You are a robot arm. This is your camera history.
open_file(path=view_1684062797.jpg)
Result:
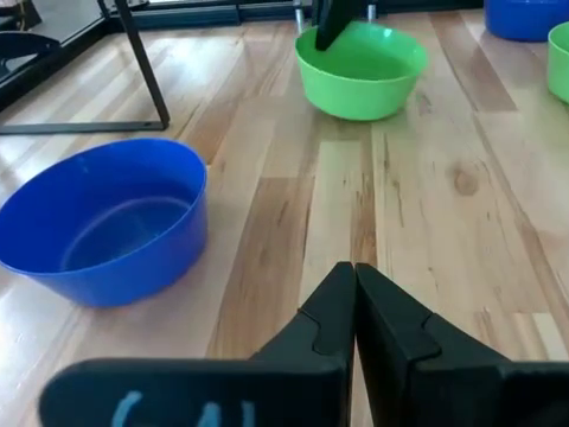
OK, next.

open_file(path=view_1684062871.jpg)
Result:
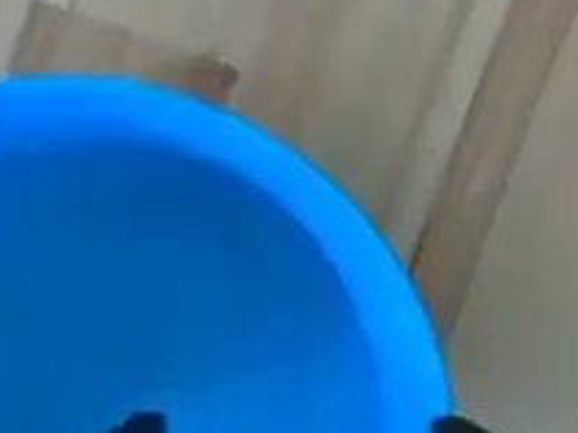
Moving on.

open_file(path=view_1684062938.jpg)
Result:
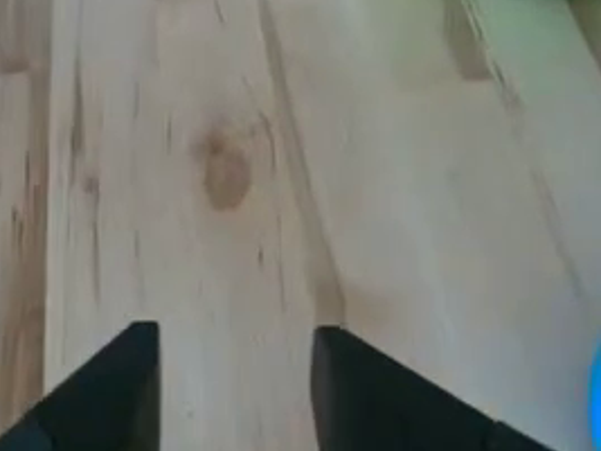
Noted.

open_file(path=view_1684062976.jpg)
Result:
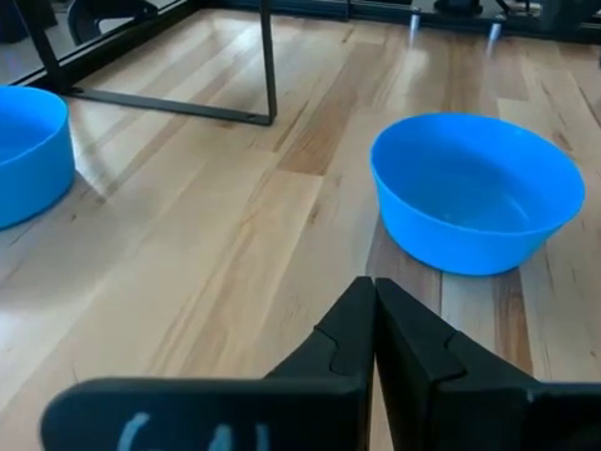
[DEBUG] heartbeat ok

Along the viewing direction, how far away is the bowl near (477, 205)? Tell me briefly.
About 25.7 cm from the camera.
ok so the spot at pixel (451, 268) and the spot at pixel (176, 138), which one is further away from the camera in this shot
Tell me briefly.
Looks like the spot at pixel (176, 138).
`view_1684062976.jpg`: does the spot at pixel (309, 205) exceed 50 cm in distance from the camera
no
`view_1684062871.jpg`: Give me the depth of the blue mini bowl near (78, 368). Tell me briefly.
Maybe 15.8 cm.
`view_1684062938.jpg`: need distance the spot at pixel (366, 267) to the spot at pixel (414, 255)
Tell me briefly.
About 1.8 cm.
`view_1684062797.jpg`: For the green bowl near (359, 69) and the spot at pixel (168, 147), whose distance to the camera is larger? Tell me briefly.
The green bowl near (359, 69) is farther.
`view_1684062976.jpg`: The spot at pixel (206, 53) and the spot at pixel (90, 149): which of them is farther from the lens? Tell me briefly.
I'd go with the spot at pixel (206, 53).
